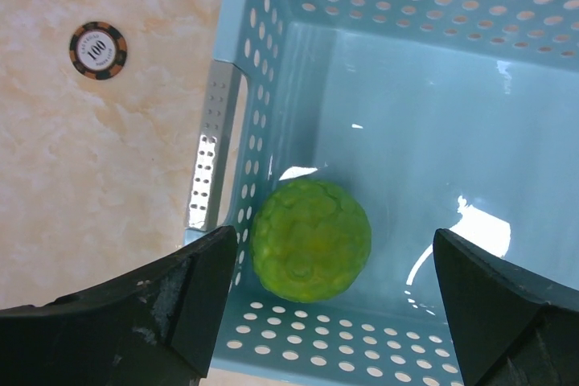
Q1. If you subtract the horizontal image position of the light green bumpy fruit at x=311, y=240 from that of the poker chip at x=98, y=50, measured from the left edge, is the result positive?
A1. no

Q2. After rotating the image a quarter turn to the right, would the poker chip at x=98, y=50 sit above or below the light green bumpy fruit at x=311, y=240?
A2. above

